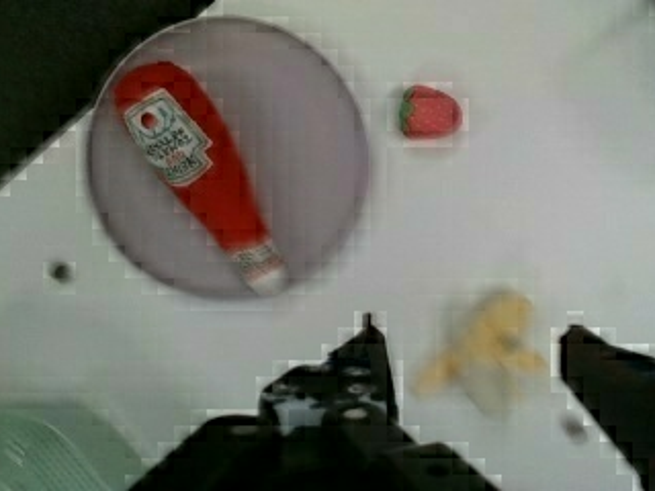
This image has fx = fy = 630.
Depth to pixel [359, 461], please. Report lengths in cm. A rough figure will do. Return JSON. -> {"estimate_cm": 9}
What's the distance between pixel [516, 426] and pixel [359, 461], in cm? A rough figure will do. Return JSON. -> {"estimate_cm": 51}
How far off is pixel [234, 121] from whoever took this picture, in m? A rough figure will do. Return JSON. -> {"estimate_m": 0.54}
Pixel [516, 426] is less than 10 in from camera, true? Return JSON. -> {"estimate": false}
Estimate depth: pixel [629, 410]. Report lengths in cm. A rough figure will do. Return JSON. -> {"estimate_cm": 14}
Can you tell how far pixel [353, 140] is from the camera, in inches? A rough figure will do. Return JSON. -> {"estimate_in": 22}
